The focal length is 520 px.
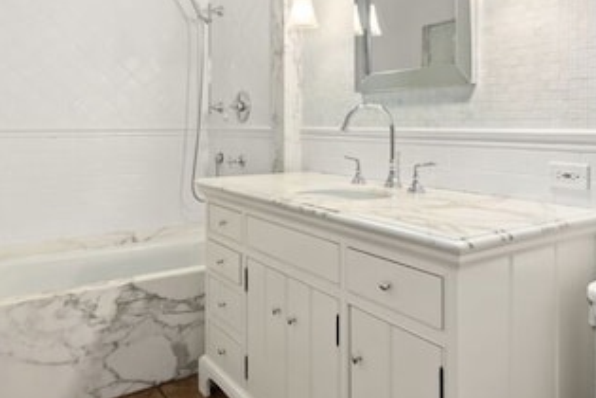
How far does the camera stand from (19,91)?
263 cm

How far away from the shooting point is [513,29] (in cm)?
146

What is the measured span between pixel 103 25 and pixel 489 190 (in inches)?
88.8

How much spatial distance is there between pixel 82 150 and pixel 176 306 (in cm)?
112

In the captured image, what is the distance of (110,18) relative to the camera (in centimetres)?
280

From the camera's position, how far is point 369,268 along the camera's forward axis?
1.27 m

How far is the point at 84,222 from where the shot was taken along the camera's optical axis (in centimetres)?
286

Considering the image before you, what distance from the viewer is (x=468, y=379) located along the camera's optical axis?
110cm

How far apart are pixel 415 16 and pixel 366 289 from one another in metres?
1.02

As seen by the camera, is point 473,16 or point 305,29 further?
point 305,29

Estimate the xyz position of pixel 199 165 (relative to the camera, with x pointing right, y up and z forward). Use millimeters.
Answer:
(-597, 221, 3185)

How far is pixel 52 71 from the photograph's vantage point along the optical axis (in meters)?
2.69

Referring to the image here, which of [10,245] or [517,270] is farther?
[10,245]

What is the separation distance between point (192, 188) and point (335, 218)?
198 cm

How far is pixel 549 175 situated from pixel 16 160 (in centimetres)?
246

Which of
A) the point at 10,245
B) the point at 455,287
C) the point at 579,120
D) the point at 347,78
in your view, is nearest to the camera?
the point at 455,287

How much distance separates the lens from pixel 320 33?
7.35 ft

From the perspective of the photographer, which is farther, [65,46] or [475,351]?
[65,46]

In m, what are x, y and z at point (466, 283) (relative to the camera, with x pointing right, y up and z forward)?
(0.34, -0.16, 1.06)

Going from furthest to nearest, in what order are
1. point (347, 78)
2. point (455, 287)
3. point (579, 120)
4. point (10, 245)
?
point (10, 245), point (347, 78), point (579, 120), point (455, 287)

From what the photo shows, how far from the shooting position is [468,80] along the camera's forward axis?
159cm

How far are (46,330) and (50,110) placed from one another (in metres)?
1.22

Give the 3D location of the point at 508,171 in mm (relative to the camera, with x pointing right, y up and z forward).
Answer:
(624, 89, 1520)
